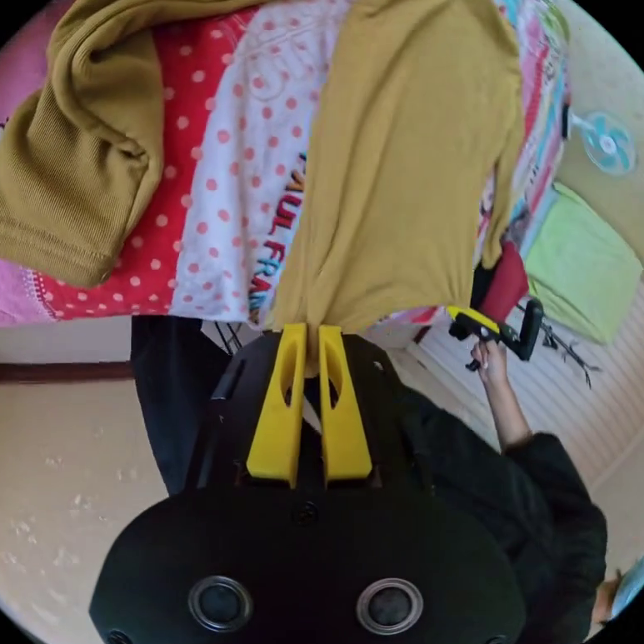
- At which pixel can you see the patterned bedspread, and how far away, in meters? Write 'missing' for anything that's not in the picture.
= <246, 166>, 0.150 m
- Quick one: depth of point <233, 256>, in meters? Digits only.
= 0.187
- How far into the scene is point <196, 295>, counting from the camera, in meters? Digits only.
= 0.199
